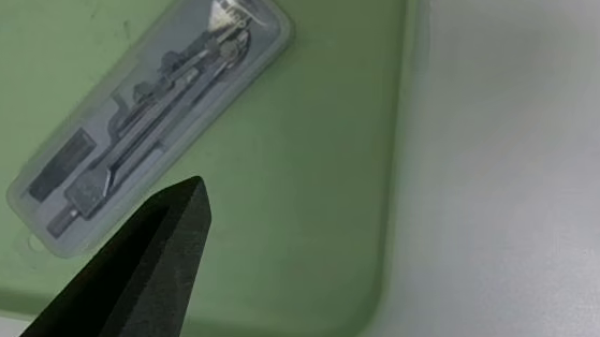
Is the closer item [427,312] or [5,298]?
[427,312]

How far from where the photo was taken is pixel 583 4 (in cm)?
22.6

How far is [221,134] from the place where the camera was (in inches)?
10.51

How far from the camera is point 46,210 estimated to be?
0.275 metres

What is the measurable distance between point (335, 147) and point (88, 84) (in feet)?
0.321

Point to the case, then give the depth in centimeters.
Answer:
[151,104], 26.0 centimeters

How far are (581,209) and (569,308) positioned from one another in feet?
0.118

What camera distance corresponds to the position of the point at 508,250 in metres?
0.240

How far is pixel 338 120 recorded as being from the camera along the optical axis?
0.253 metres

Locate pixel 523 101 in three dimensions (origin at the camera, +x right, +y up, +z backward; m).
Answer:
(0.077, 0.023, -0.234)

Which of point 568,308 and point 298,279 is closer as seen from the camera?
point 568,308

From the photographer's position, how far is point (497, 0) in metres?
0.234

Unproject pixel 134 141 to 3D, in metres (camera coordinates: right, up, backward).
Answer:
(-0.058, 0.009, -0.263)

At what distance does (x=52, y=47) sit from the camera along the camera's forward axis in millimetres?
284

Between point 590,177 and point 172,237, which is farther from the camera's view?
point 590,177

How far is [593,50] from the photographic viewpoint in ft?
0.741

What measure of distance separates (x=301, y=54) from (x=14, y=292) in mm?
155

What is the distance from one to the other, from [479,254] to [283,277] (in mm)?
74
